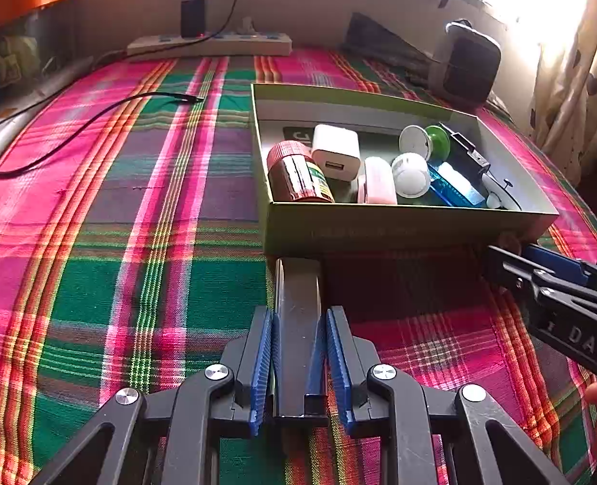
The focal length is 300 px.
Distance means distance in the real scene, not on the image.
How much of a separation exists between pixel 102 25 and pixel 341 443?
658mm

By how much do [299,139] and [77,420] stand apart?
0.754 ft

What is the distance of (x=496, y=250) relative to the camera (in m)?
0.141

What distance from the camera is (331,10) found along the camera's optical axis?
418 millimetres

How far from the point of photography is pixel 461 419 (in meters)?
0.058

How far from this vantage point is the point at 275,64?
353mm

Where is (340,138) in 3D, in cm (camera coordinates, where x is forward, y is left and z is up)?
(19.6, -2.9, 7.2)

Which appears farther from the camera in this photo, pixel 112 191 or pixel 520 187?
pixel 520 187

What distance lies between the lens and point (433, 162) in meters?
0.210

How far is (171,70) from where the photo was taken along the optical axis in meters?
0.310

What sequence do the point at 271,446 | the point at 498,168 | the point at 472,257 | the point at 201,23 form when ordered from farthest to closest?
the point at 201,23 → the point at 498,168 → the point at 472,257 → the point at 271,446

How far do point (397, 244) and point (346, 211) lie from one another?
0.046 m

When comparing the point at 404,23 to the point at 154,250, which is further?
the point at 404,23

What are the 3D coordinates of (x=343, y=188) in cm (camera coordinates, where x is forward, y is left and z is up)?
(19.1, -2.9, 3.5)

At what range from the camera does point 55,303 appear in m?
0.111

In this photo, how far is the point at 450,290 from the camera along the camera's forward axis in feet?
0.507

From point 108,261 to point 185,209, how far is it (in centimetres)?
5.4

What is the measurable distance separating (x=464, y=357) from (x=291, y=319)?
9.4cm

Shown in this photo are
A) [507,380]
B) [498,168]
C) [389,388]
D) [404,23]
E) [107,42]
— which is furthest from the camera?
[404,23]

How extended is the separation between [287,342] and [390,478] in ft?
0.232

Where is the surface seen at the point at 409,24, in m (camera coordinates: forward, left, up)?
(0.439, -0.219, 0.428)

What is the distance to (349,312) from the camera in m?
0.137

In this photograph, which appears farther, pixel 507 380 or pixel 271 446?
pixel 507 380
